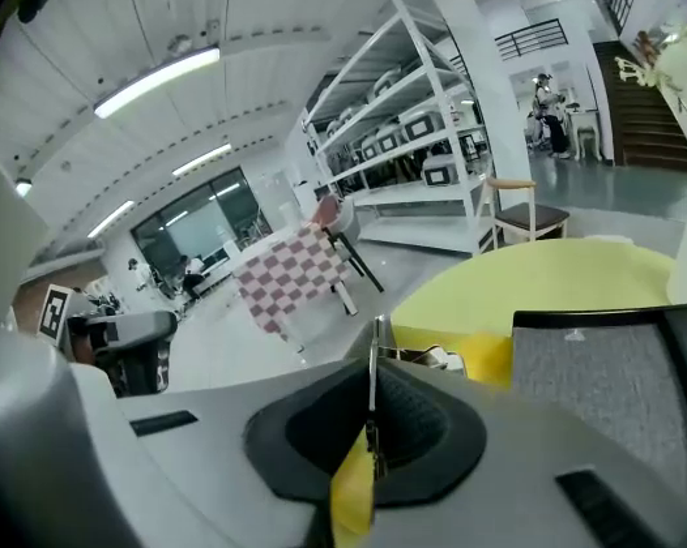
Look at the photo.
<question>Determine the distance from pixel column 191, row 304 to the container at column 487, row 354.</question>
<answer>Close to 19.3 feet.</answer>
<question>how far apart pixel column 455, row 292 and pixel column 331, row 247</question>
<answer>~3.6 feet</answer>
<question>Can you tell how far the container at column 487, row 354 is from the camera?</question>
<answer>Approximately 0.6 feet.</answer>
<question>Estimate, in the real 3D scene, the distance from pixel column 502, row 174 to pixel column 259, row 99.</question>
<answer>It comes to 13.0 feet.</answer>
<question>Less than 7 feet between the lens and pixel column 331, row 247? Reply YES or NO.</question>
<answer>YES</answer>
<question>Is pixel column 259, row 99 or is pixel column 455, row 292 the farther one from the camera?</question>
<answer>Farther: pixel column 259, row 99</answer>
<question>Of pixel column 502, row 174 and pixel column 242, row 119, which lies nearer to the camera?</question>
<answer>It looks like pixel column 502, row 174 is nearer.</answer>
<question>In this image, which is closer: pixel column 251, row 369 or pixel column 191, row 304?</question>
<answer>Pretty sure it's pixel column 251, row 369.</answer>
